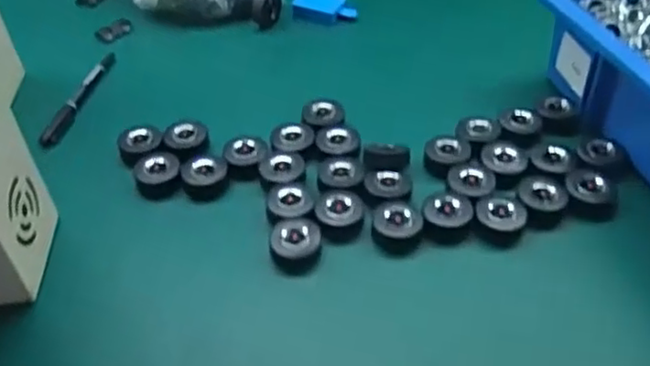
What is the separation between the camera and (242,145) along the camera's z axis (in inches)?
21.25

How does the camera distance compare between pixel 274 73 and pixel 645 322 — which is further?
pixel 274 73

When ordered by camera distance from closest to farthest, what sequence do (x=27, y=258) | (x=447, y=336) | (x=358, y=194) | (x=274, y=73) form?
(x=27, y=258) < (x=358, y=194) < (x=447, y=336) < (x=274, y=73)

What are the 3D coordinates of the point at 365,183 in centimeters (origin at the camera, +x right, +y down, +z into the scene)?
(3.2, 0.0, 50.5)

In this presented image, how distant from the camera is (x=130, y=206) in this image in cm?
51.9

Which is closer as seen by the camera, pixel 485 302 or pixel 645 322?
pixel 645 322

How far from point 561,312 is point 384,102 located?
38.8 cm

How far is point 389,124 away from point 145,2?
1.073ft

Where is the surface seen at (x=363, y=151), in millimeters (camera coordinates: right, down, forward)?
(32, -26, 536)

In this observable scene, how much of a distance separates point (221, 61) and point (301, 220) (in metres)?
0.328

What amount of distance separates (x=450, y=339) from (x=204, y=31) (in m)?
0.432

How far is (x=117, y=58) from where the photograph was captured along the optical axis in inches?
26.07

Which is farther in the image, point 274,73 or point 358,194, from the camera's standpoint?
point 274,73

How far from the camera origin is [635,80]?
47.2cm

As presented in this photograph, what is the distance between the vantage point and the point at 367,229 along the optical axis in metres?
0.489

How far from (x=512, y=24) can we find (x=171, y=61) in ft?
1.337

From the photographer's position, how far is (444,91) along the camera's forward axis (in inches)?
32.17

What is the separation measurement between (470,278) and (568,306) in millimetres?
79

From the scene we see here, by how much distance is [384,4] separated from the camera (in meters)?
0.785

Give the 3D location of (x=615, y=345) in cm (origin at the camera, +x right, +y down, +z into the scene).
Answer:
(21.9, 12.3, 48.9)

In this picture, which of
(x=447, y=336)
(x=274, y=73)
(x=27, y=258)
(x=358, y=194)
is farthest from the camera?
(x=274, y=73)

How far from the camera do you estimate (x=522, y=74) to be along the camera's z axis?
2.614ft

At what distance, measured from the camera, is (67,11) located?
0.929 m
